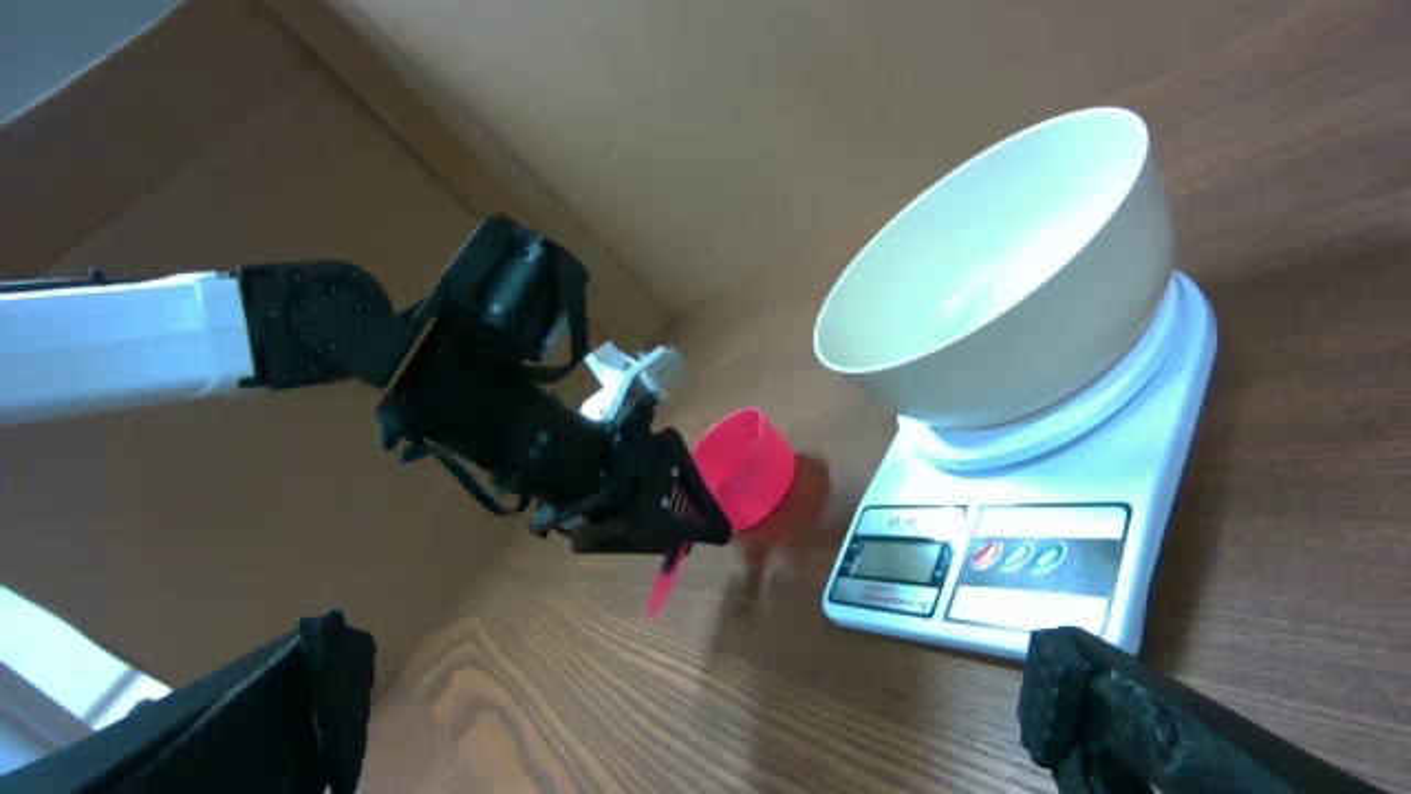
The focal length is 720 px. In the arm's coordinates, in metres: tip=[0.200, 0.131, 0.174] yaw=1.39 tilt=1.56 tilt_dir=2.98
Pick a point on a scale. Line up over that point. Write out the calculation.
Scale: at (1006, 532)
Where the gripper would land: below the picture
Gap right in the picture ~ 0.019 m
Gap up in the picture ~ 0.174 m
Picture right, in the arm's axes = (cos(yaw), sin(yaw)) = (cos(1.39), sin(1.39)) = (0.180, 0.984)
Picture up, in the arm's axes = (-sin(yaw), cos(yaw)) = (-0.984, 0.180)
Move = gap right * picture right + gap up * picture up = 0.019 * (0.180, 0.984) + 0.174 * (-0.984, 0.180) = (-0.168, 0.050) m
Target = tip + move = (0.200, 0.131) + (-0.168, 0.050) = (0.032, 0.181) m
Distance to move = sqrt((-0.168)**2 + 0.050**2) = 0.175 m
Already lined up (within 0.02 m)? 0.175 >= 0.02, so no
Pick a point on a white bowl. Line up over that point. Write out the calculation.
White bowl: at (1050, 296)
Where the gripper would land: below the picture
Gap right in the picture ~ 0.087 m
Gap up in the picture ~ 0.178 m
Picture right, in the arm's axes = (cos(yaw), sin(yaw)) = (cos(1.39), sin(1.39)) = (0.180, 0.984)
Picture up, in the arm's axes = (-sin(yaw), cos(yaw)) = (-0.984, 0.180)
Move = gap right * picture right + gap up * picture up = 0.087 * (0.180, 0.984) + 0.178 * (-0.984, 0.180) = (-0.159, 0.118) m
Target = tip + move = (0.200, 0.131) + (-0.159, 0.118) = (0.041, 0.249) m
Distance to move = sqrt((-0.159)**2 + 0.118**2) = 0.198 m
Already lined up (within 0.02 m)? 0.198 >= 0.02, so no
